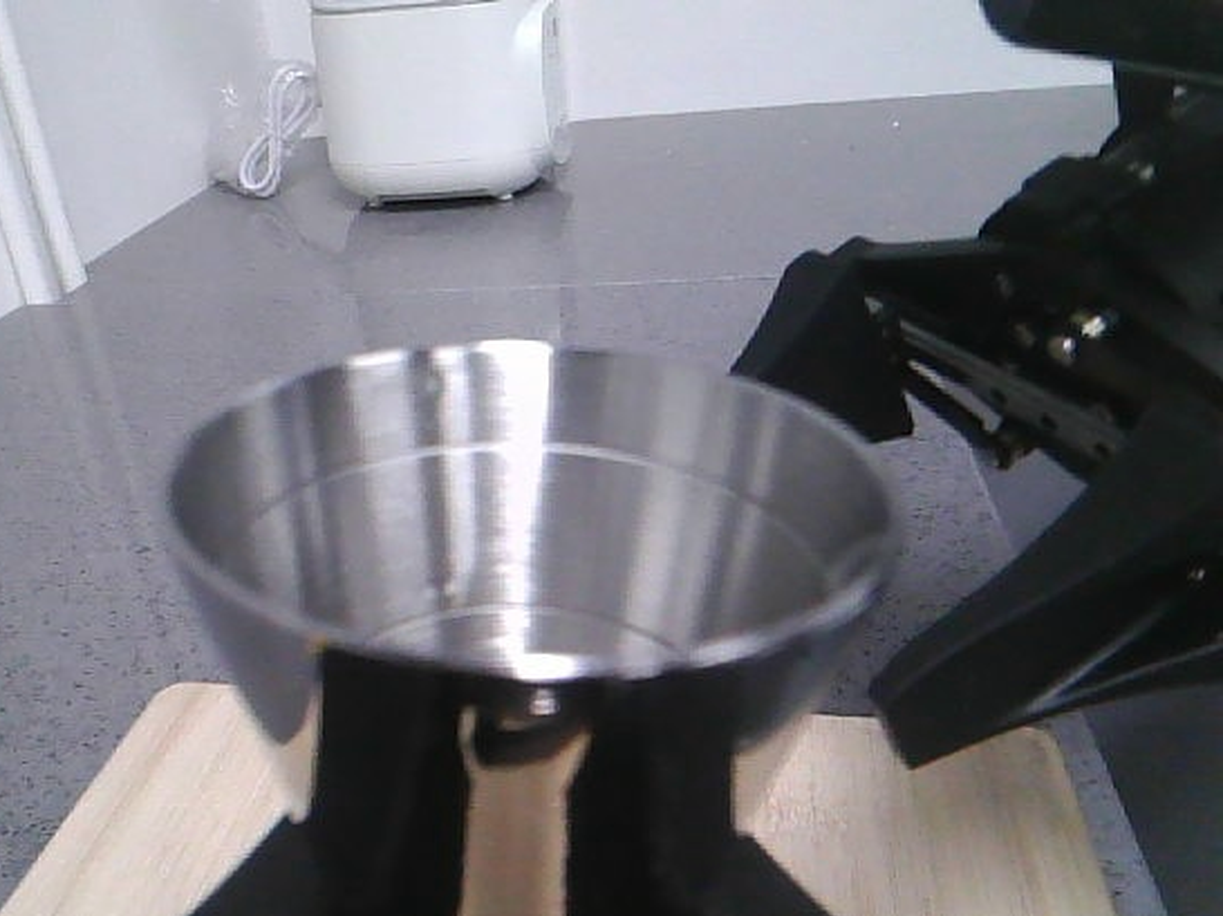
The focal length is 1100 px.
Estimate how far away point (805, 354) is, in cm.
27.2
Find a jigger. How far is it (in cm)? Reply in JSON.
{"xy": [529, 594], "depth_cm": 13.0}
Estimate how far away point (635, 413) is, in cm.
12.0
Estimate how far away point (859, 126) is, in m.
1.126
